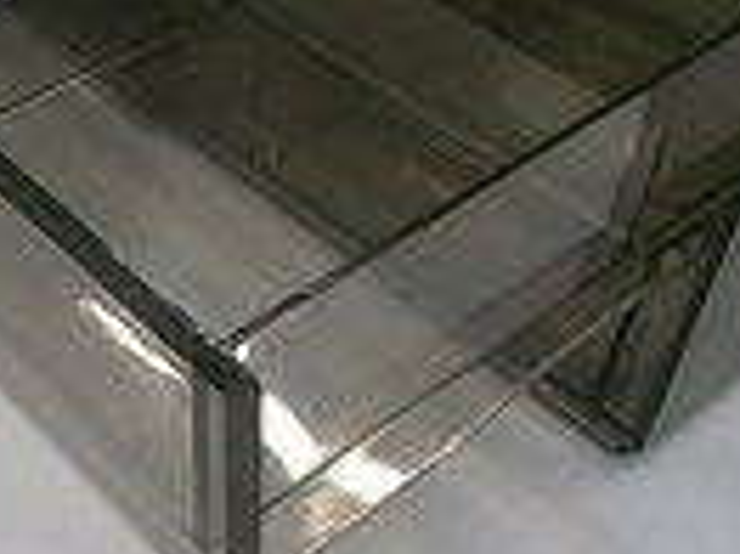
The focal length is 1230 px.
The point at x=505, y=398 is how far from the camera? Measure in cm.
Around 13.8 cm.
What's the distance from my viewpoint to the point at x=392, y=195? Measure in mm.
Around 185 mm.
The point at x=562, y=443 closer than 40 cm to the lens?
Yes.
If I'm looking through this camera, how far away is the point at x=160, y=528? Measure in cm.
Around 15.5 cm.
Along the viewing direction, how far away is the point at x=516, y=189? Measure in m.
Around 0.117 m.
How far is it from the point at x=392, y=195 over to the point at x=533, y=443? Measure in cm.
Around 4.2 cm.
